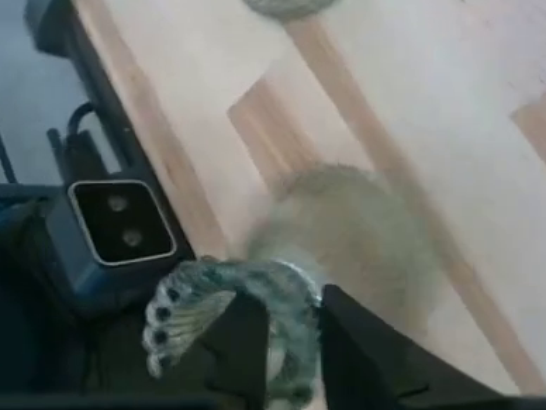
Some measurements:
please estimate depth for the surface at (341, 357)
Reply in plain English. The distance between the lens and the surface at (341, 357) is 7.7 centimetres.
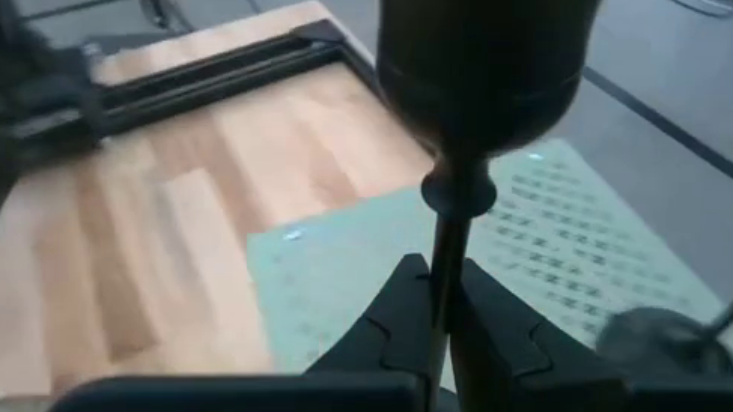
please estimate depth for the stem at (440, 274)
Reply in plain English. The distance between the lens and the stem at (440, 274) is 9.1 centimetres.
